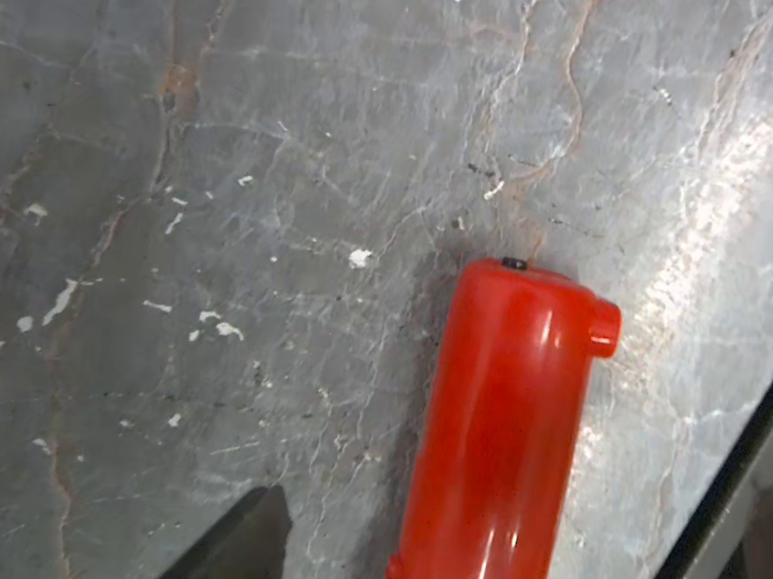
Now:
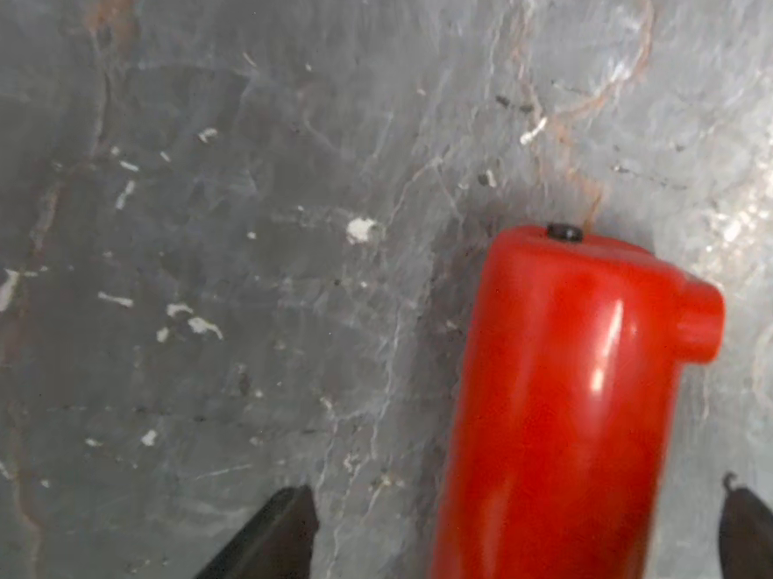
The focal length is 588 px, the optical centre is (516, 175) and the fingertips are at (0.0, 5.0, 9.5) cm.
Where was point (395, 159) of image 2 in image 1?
[390, 206]
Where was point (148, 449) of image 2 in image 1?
[173, 429]
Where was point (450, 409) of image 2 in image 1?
[421, 400]
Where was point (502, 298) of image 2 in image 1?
[467, 312]
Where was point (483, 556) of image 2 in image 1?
[441, 518]
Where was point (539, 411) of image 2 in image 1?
[489, 401]
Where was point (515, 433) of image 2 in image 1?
[471, 419]
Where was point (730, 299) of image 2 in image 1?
[630, 318]
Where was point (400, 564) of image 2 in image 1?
[374, 525]
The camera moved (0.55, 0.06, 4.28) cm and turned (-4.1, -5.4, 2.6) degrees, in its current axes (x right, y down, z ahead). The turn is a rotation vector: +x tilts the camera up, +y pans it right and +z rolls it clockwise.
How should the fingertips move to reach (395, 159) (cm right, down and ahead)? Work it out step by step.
In image 1: (390, 206)
Lens distortion: small
Corrected for the turn = (390, 206) rotated by (4.1, 5.4, -2.6) degrees = (448, 168)
Disparity in x = 448 - 395 = 53 px
Pixels from centre = 448 - 516 = -68 px
Depth = (focal length * move right - pixels from centre * move ahead) / disparity = (588 * 0.55 - (-68) * 4.28) / 53 = (323.4 - (-291.04)) / 53 = 614.44 / 53 = 11.6 cm
Right of the camera = (x - centre x) * depth / focal length = (395 - 516) * 11.6 / 588 = -2.4 cm
Down from the camera = (y - centre y) * depth / focal length = (159 - 175) * 11.6 / 588 = -0.3 cm
From the fingertips = (right, down, depth) - fingertips = (-2.4, -0.3, 11.6) - (0.0, 5.0, 9.5) = (-2.4, -5.3, 2.1) cm
Between the fingers? no
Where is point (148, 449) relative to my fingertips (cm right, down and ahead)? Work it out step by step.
In image 1: (173, 429)
Lens distortion: small
Corrected for the turn = (173, 429) rotated by (4.1, 5.4, -2.6) degrees = (262, 383)
Disparity in x = 262 - 148 = 114 px
Pixels from centre = 262 - 516 = -254 px
Depth = (focal length * move right - pixels from centre * move ahead) / disparity = (588 * 0.55 - (-254) * 4.28) / 114 = (323.4 - (-1087.12)) / 114 = 1410.52 / 114 = 12.4 cm
Right of the camera ~ -7.8 cm
Down from the camera ~ 5.4 cm
From the fingertips = (right, down, depth) - fingertips = (-7.8, 5.4, 12.4) - (0.0, 5.0, 9.5) = (-7.8, 0.4, 2.9) cm
Between the fingers? no
